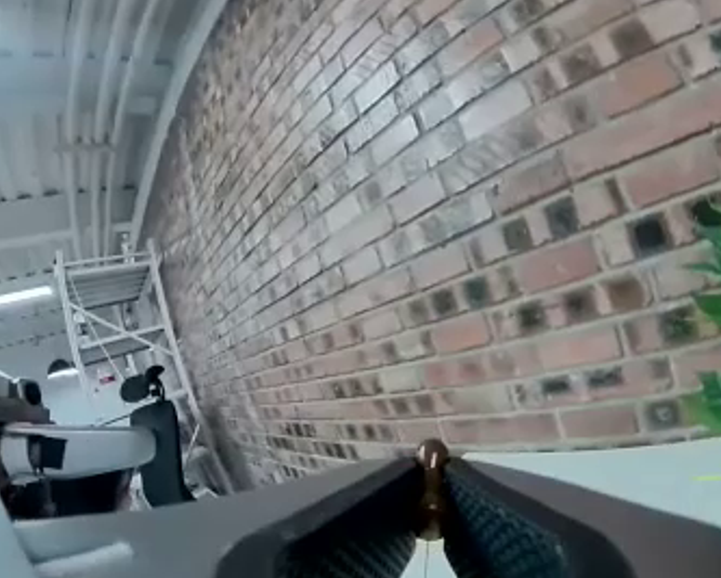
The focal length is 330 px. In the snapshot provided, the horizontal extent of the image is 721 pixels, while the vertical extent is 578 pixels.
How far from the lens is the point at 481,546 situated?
6.9cm

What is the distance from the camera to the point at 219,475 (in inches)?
77.92

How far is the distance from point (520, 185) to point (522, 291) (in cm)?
15.3

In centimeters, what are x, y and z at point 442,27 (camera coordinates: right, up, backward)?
(11.5, 43.6, -45.1)

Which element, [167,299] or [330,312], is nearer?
[330,312]

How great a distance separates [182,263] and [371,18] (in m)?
1.482

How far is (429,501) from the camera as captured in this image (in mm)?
94

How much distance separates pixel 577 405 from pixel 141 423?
1.819 metres

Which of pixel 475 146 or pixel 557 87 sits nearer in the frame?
pixel 557 87

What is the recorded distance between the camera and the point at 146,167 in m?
2.163

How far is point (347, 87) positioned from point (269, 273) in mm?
546

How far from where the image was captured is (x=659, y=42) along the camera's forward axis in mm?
237

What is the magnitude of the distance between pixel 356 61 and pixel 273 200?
420mm

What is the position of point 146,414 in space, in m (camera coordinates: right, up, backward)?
(-1.059, -0.583, -1.454)

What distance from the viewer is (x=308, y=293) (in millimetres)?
831

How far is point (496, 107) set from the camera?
1.359 feet

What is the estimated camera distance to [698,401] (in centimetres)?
20.2

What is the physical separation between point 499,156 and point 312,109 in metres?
0.479

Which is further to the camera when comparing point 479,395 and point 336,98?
point 336,98

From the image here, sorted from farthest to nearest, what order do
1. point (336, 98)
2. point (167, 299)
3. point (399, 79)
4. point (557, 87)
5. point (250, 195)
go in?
point (167, 299)
point (250, 195)
point (336, 98)
point (399, 79)
point (557, 87)

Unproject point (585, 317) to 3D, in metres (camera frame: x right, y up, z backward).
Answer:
(0.297, -0.036, -0.368)

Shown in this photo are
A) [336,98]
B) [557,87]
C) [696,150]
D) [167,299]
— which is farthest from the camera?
[167,299]

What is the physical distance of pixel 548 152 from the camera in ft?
1.221
